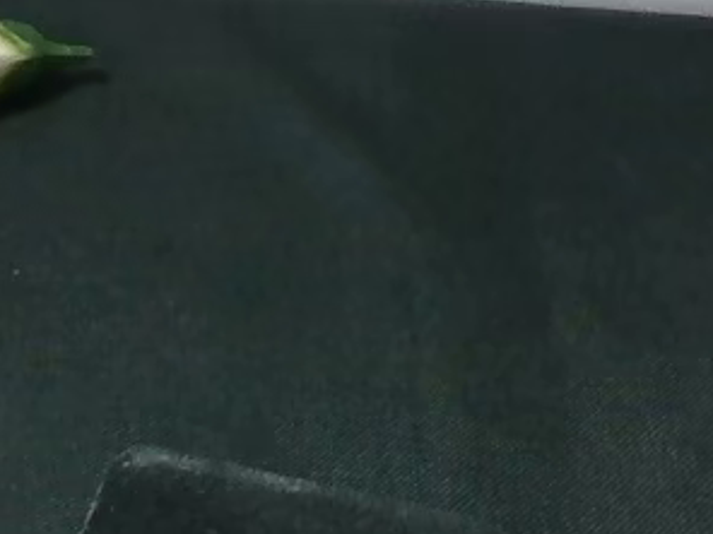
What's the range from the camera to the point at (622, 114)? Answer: Roughly 628mm
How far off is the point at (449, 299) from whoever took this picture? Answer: Roughly 534mm
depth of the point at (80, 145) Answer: Roughly 571mm
